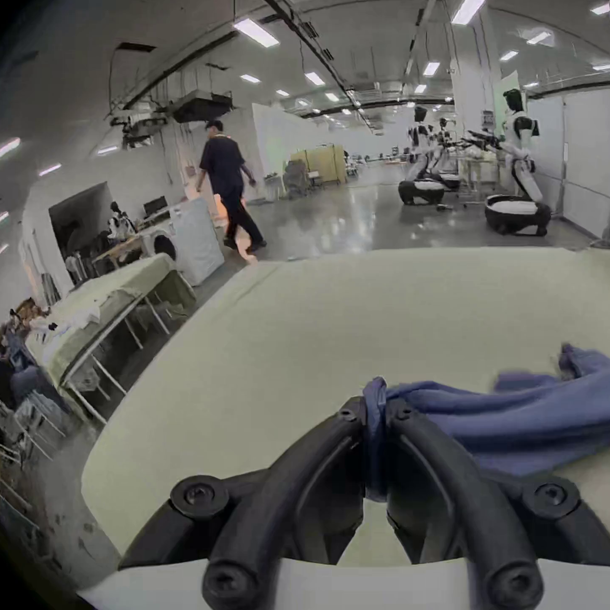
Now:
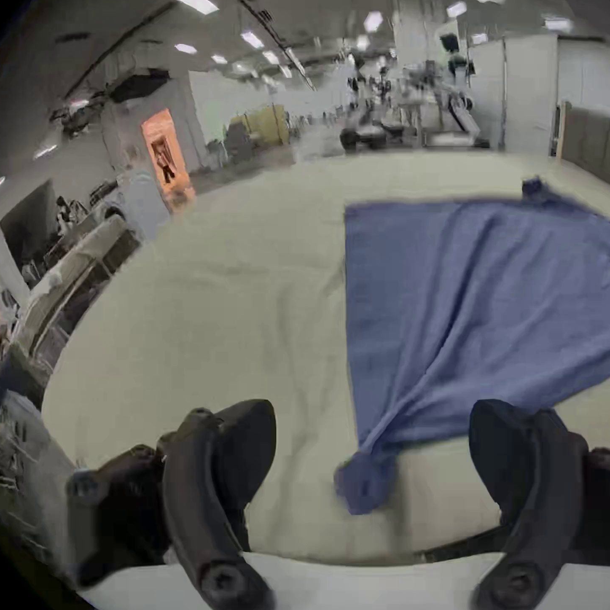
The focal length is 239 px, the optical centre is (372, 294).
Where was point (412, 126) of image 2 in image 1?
[470, 179]
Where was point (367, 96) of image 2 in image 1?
[427, 149]
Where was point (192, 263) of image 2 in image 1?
[242, 405]
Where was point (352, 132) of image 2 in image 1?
[410, 186]
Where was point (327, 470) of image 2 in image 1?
out of view
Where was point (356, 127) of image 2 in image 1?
[414, 181]
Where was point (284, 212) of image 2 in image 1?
[349, 354]
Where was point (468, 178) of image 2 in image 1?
[552, 311]
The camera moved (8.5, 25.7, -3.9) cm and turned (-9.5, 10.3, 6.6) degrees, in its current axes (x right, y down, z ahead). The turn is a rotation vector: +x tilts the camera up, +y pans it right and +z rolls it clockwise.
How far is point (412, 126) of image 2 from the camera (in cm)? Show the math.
Match in image 1: (470, 179)
Lens distortion: too large to triangulate
Estimated depth ≈ 372.0 cm
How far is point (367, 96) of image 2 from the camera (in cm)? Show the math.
Match in image 1: (427, 149)
Lens distortion: too large to triangulate
Estimated depth ≈ 273.3 cm
